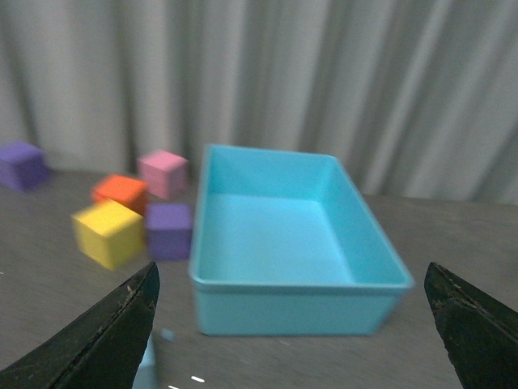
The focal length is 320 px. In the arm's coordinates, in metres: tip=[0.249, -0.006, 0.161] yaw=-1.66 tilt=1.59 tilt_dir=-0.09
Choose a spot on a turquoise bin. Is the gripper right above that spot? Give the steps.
Turquoise bin: pixel (294, 257)
Spot straight below the gripper: below the image
Offset right in the image ≈ 0.059 m
Offset up in the image ≈ 0.322 m
Image right, in the arm's axes = (cos(yaw), sin(yaw)) = (cos(-1.66), sin(-1.66)) = (-0.089, -0.996)
Image up, in the arm's axes = (-sin(yaw), cos(yaw)) = (0.996, -0.089)
Move = offset right * image right + offset up * image up = 0.059 * (-0.089, -0.996) + 0.322 * (0.996, -0.089) = (0.315, -0.087) m
Target = tip + move = (0.249, -0.006) + (0.315, -0.087) = (0.564, -0.093) m
Length of the move = sqrt(0.315^2 + (-0.087)^2) = 0.327 m
Lined up (within 0.02 m)? 0.327 >= 0.02, so no
